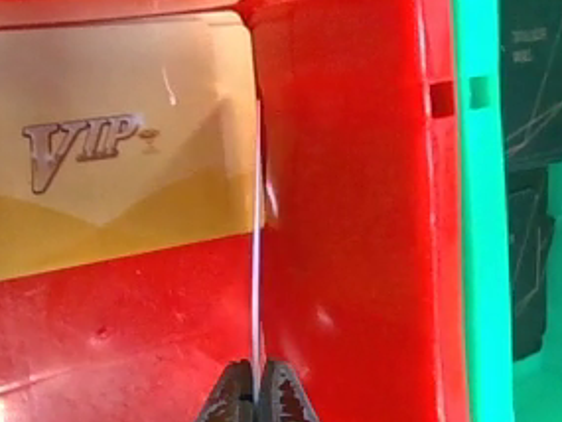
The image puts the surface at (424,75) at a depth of 15.7 centimetres.
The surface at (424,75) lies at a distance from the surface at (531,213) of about 13.8 centimetres.
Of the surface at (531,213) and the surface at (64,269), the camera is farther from the surface at (531,213).
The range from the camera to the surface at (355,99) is 17.4 centimetres.
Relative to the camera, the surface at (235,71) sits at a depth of 20.5 centimetres.
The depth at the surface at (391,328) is 18.0 centimetres.
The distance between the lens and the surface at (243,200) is 21.3 centimetres.
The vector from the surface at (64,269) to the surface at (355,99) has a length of 8.6 centimetres.
